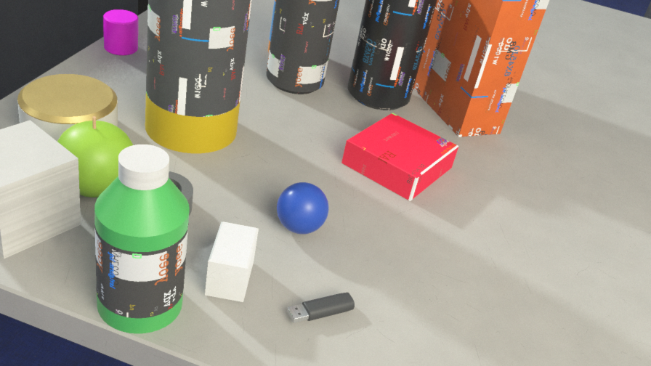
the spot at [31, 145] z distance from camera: 52 cm
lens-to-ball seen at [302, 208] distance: 56 cm
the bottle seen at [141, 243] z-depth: 43 cm
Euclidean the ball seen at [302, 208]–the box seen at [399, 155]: 14 cm
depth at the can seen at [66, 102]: 63 cm
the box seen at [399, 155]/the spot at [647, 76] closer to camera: the box seen at [399, 155]
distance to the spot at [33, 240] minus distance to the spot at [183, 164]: -12 cm
